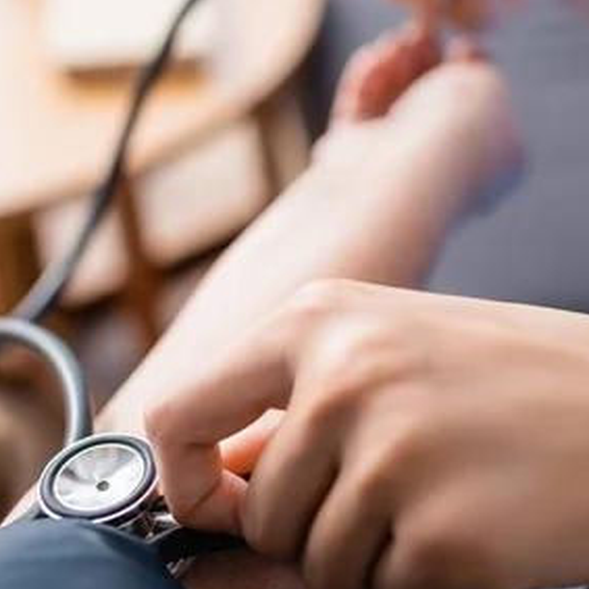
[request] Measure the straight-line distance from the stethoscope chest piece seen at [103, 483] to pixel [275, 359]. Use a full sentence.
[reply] The estimated distance from pixel [275, 359] to the stethoscope chest piece seen at [103, 483] is 3.6 in.
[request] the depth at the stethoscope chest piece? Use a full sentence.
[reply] The depth of the stethoscope chest piece is 25.1 in.
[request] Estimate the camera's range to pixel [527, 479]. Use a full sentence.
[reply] Pixel [527, 479] is at a depth of 22.5 in.
